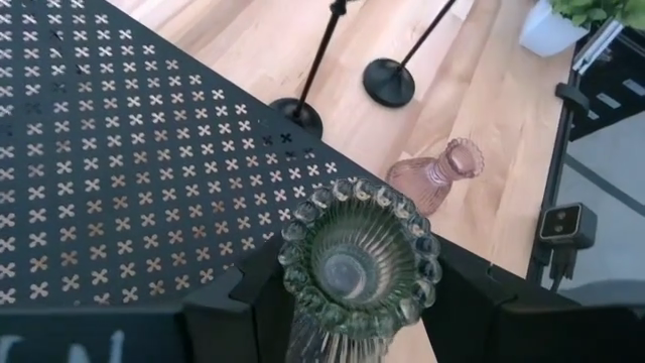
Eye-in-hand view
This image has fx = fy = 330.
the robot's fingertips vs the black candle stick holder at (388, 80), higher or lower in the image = lower
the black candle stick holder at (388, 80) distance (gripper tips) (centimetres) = 33.3
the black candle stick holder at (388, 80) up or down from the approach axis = up
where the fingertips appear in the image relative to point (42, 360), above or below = above
